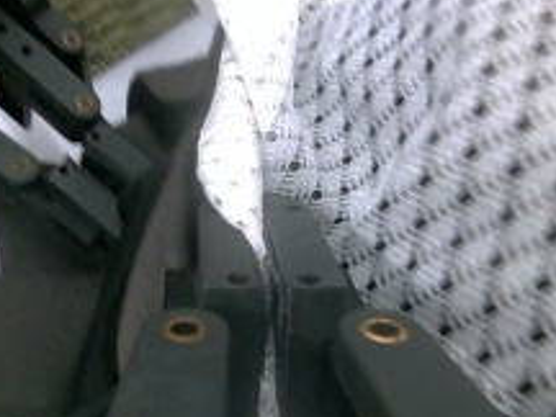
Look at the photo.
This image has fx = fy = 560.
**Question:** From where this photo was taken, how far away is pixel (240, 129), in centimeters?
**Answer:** It's 11.6 cm away.

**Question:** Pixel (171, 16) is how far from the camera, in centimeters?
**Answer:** Looks like 29.4 cm.

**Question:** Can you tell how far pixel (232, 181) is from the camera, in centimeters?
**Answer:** Around 10.5 cm.

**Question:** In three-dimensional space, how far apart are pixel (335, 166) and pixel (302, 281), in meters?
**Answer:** Around 0.054 m.

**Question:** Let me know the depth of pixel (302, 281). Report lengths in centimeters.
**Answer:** About 8.3 cm from the camera.

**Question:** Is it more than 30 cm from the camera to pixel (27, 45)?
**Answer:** no

